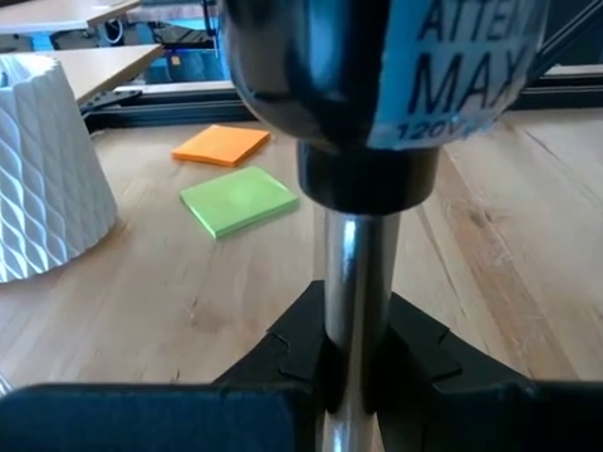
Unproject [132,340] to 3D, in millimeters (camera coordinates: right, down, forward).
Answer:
(-97, 66, 234)

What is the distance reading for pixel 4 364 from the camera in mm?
226

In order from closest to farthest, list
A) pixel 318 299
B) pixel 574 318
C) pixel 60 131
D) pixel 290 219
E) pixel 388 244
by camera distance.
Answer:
pixel 388 244
pixel 318 299
pixel 574 318
pixel 60 131
pixel 290 219

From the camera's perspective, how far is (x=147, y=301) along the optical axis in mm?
258

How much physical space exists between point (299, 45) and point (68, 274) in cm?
29.0

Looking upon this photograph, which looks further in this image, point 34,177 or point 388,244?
point 34,177

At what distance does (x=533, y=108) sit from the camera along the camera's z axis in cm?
46.1

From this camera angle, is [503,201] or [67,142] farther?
[503,201]

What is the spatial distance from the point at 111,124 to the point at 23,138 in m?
0.262

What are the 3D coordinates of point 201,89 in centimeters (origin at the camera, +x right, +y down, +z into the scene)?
(-12.3, -16.8, 50.4)

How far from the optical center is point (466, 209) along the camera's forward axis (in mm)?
313

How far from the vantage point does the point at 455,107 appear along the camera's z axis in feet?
0.163

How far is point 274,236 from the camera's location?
0.301m

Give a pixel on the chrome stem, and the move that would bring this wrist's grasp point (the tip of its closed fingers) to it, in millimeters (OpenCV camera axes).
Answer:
(346, 283), offset (-6, -11, -42)

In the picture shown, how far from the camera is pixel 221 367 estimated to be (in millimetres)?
216

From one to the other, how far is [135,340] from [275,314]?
0.267 ft

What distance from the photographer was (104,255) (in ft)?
0.972

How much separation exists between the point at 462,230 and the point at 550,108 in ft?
0.904
